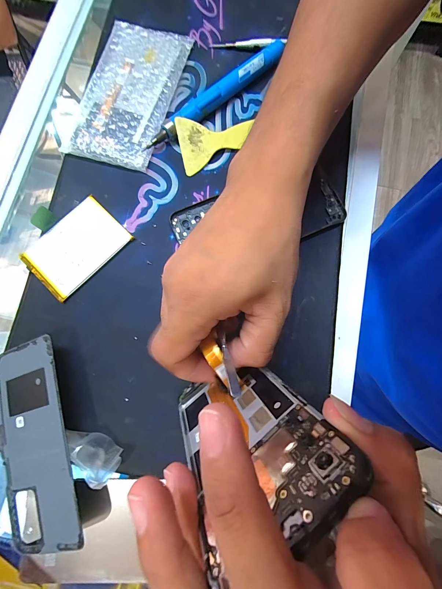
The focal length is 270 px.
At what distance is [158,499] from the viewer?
9.3cm

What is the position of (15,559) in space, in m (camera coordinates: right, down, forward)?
(-0.164, 0.212, 0.219)

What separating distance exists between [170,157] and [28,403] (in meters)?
0.266

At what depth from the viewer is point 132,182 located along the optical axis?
0.932 ft

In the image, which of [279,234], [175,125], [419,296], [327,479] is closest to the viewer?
[327,479]

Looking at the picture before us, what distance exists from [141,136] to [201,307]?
23.1cm

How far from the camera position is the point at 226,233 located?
6.09 inches

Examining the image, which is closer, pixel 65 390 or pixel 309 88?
pixel 309 88

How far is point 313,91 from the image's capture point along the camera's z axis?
162mm

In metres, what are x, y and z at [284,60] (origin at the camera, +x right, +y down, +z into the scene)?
(0.042, -0.156, 0.182)

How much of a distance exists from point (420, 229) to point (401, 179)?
1573 millimetres

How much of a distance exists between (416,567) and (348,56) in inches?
9.32

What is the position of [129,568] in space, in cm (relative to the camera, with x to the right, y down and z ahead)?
(-7.2, 21.5, 21.5)

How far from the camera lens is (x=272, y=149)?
0.537 feet

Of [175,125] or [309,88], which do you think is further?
[175,125]

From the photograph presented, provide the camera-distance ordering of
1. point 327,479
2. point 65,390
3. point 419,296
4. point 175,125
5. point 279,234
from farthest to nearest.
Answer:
point 175,125 > point 65,390 > point 419,296 > point 279,234 > point 327,479

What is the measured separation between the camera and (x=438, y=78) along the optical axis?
5.641ft

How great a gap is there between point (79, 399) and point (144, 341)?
75mm

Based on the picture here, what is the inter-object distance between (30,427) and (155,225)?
0.677ft

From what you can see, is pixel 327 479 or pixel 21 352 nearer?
pixel 327 479

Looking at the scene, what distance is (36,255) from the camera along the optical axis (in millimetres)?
262

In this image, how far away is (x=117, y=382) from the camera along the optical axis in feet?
0.802

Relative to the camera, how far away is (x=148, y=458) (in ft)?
0.752
